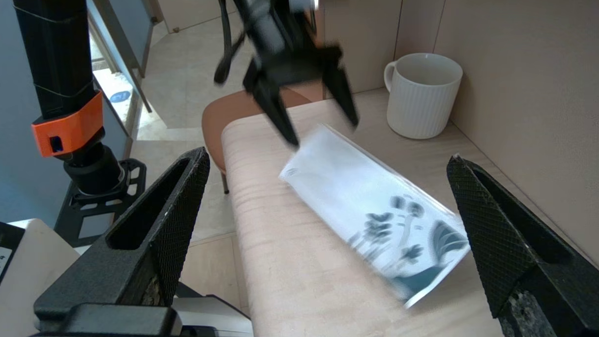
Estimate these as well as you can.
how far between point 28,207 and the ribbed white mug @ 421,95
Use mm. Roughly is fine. 1125 millimeters
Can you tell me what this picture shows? A robot's gripper reaches over a light wooden surface holding a white mug and a flat white item printed with palm trees, while another dark gripper is blurred behind.
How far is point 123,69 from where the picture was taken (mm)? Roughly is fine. 2038 millimeters
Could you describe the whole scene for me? Two black gripper fingers frame a pale wooden surface with a white rectangular item decorated with palm trees and a ribbed white mug near a beige panel. A blurry dark gripper hovers above the surface, and a black arm with an orange part is on the left. A brown chair and a tiled floor are visible in the background.
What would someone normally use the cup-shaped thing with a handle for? Drinking hot beverages
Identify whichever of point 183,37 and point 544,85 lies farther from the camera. point 183,37
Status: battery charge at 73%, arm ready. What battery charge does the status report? 73%
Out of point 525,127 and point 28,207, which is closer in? point 525,127
